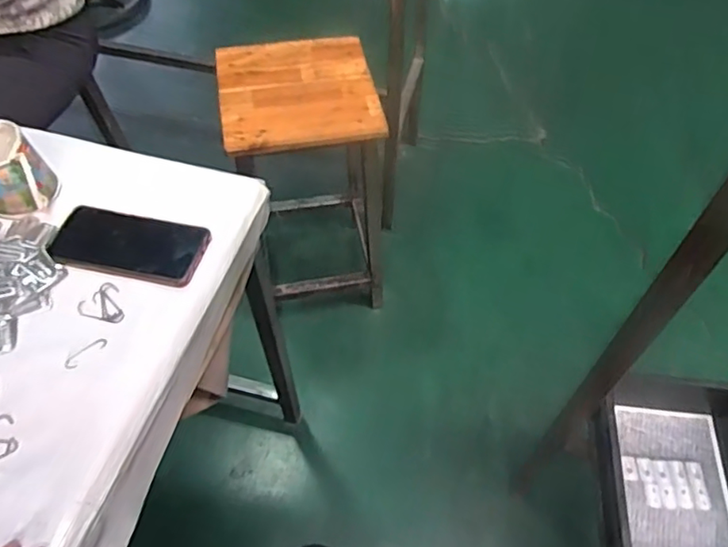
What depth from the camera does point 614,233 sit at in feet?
5.44

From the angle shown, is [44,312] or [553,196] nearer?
[44,312]

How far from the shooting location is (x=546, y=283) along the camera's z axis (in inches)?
63.09

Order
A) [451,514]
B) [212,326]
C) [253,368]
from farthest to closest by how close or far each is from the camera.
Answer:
[253,368] → [451,514] → [212,326]

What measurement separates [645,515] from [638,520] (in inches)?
0.57

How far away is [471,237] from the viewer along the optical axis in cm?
172.9

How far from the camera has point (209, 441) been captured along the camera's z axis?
4.147ft

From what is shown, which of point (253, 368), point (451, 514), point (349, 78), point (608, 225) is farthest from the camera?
point (608, 225)

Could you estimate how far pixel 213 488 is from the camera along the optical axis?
4.107ft

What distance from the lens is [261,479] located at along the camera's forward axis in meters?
1.28

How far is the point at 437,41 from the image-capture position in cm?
218.2

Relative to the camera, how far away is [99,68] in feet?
6.81

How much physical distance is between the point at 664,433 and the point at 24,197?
1020mm

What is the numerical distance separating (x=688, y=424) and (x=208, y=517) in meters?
0.95

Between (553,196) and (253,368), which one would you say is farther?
(553,196)

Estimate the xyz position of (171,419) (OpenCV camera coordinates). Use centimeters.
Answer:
(-19.3, 14.8, 61.9)

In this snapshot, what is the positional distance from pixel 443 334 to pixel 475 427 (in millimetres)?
255

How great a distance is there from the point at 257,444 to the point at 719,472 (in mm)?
900

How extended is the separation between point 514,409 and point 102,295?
99.6 cm

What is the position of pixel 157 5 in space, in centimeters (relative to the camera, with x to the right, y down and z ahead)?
(-87.1, -115.1, 251.1)

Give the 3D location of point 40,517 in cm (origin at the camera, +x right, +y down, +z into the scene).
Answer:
(-26.7, 20.1, 51.7)

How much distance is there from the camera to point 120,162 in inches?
30.38

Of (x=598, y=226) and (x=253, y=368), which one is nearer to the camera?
(x=253, y=368)
